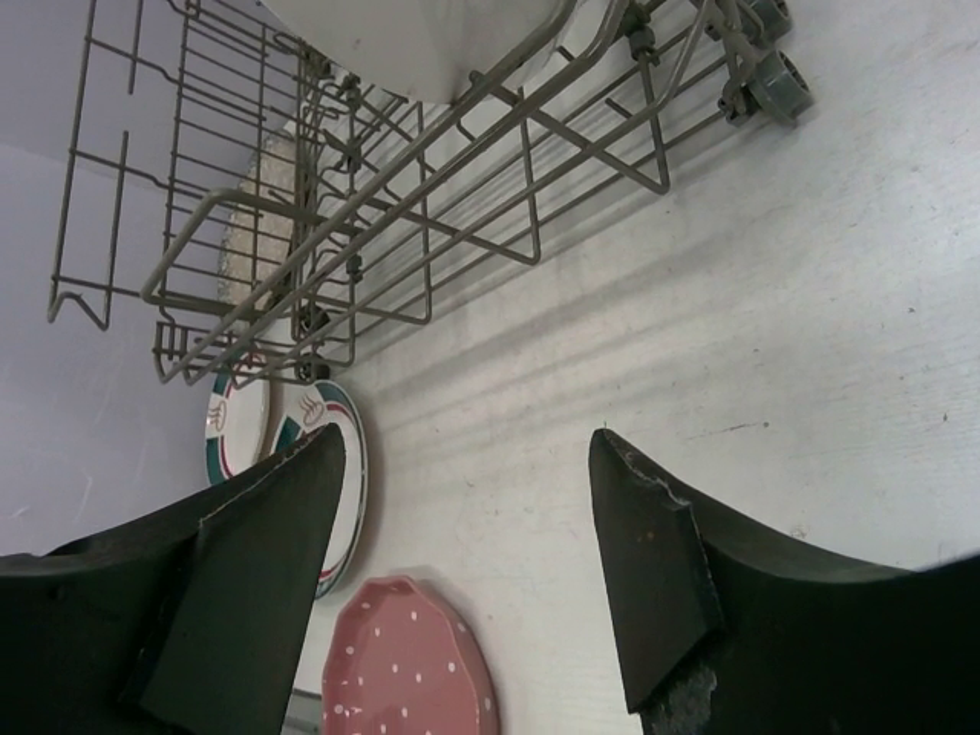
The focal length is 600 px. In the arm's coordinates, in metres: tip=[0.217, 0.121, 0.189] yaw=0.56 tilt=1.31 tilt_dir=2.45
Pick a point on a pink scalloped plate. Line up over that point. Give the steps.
Pink scalloped plate: pixel (406, 672)
Where the gripper would land: (787, 487)
Error right in the picture ≈ -0.274 m
Error up in the picture ≈ -0.114 m
Picture right, in the arm's axes = (cos(yaw), sin(yaw)) = (cos(0.56), sin(0.56)) = (0.847, 0.531)
Picture up, in the arm's axes = (-sin(yaw), cos(yaw)) = (-0.531, 0.847)
Move = error right × picture right + error up × picture up = -0.274 × (0.847, 0.531) + (-0.114) × (-0.531, 0.847) = (-0.172, -0.242) m
Target = tip + move = (0.217, 0.121) + (-0.172, -0.242) = (0.045, -0.121) m
Length of the move = √((-0.172)² + (-0.242)²) = 0.297 m
Lined up before moving (within 0.02 m)? 0.297 ≥ 0.02, so no
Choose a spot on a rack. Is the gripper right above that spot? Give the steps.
Rack: pixel (375, 230)
Where the gripper would land: (787, 487)
Error right in the picture ≈ -0.120 m
Error up in the picture ≈ 0.123 m
Picture right, in the arm's axes = (cos(yaw), sin(yaw)) = (cos(0.56), sin(0.56)) = (0.847, 0.531)
Picture up, in the arm's axes = (-sin(yaw), cos(yaw)) = (-0.531, 0.847)
Move = error right × picture right + error up × picture up = -0.120 × (0.847, 0.531) + 0.123 × (-0.531, 0.847) = (-0.167, 0.040) m
Target = tip + move = (0.217, 0.121) + (-0.167, 0.040) = (0.050, 0.161) m
Length of the move = √((-0.167)² + 0.040²) = 0.172 m
Lined up (within 0.02 m)? 0.172 ≥ 0.02, so no
